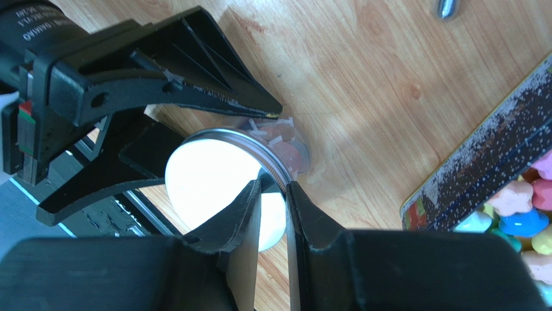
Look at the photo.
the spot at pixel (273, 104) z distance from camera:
18.3 centimeters
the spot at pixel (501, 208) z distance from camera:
16.5 centimeters
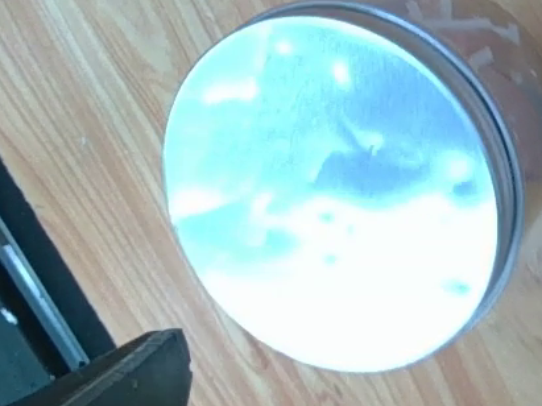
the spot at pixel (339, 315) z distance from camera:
19.2 centimeters
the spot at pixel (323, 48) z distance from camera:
17.4 centimeters
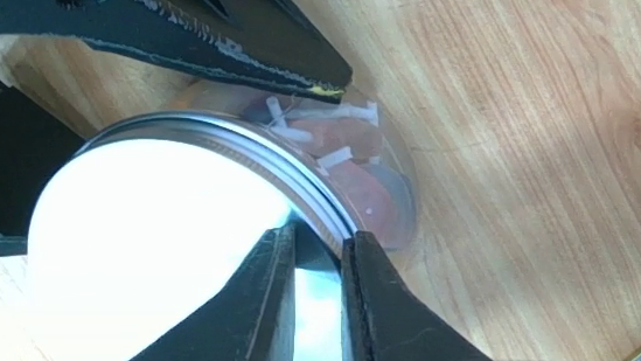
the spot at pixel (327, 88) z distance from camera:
18.4 centimeters
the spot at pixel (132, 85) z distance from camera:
22.5 centimeters
